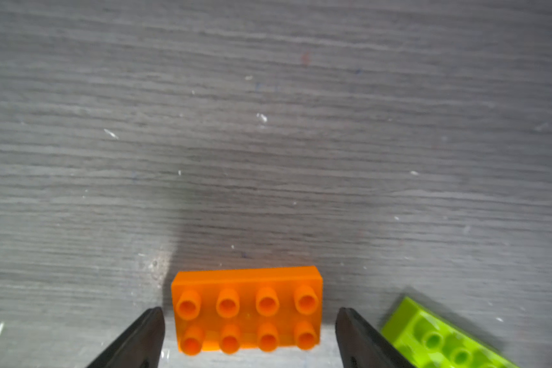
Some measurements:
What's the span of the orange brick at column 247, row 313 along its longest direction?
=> I'd put the orange brick at column 247, row 313 at 5.9 centimeters.
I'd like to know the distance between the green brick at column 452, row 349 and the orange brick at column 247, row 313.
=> Estimated: 9.0 centimeters.
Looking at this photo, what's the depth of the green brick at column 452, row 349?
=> 9.3 centimeters or so.
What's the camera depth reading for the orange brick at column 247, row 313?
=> 8.9 centimeters from the camera.
